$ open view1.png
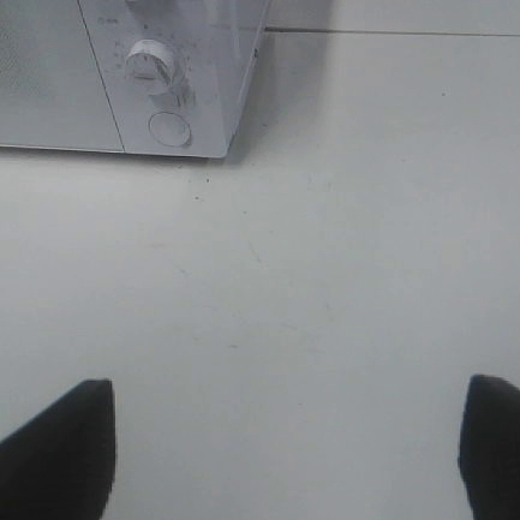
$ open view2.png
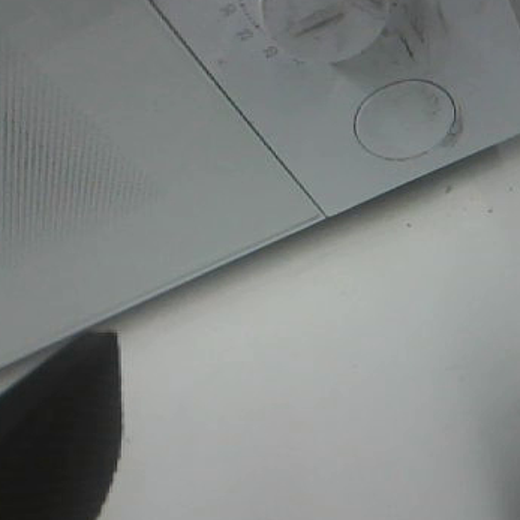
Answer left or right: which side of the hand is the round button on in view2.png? right
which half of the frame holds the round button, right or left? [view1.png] left
